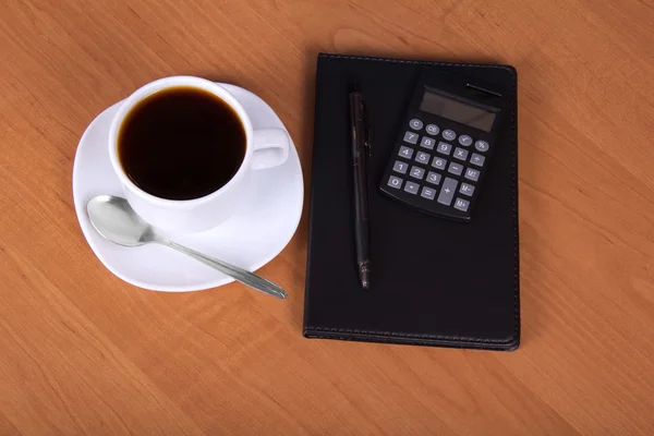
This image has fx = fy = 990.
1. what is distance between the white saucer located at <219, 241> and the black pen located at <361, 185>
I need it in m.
0.106
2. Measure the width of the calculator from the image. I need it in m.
0.067
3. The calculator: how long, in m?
0.099
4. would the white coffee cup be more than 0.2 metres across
No.
